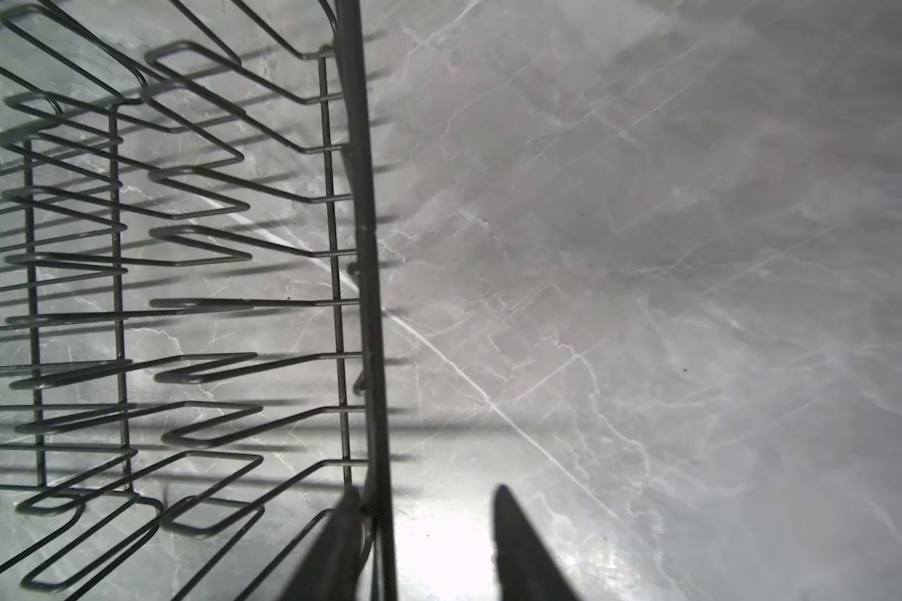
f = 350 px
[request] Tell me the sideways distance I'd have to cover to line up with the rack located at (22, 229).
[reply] left 30.6 cm
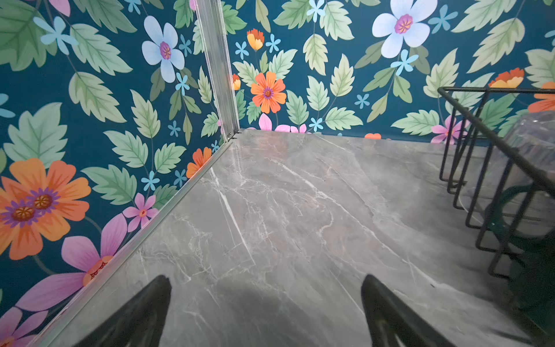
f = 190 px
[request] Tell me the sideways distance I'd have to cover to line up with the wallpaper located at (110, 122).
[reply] left 20.8 cm
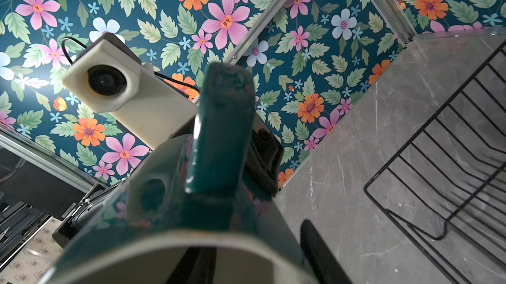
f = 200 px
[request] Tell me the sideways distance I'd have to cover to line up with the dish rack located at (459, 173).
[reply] right 34.8 cm
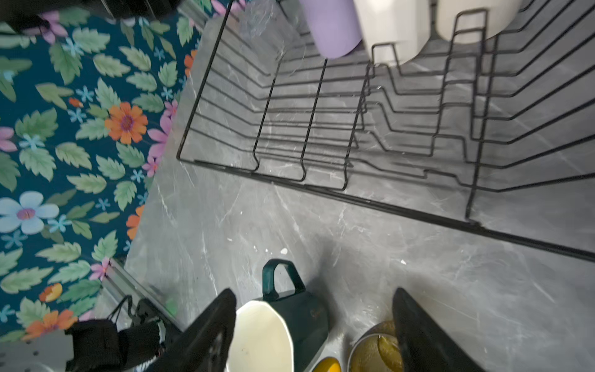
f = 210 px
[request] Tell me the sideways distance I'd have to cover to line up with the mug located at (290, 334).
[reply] left 1.7 cm
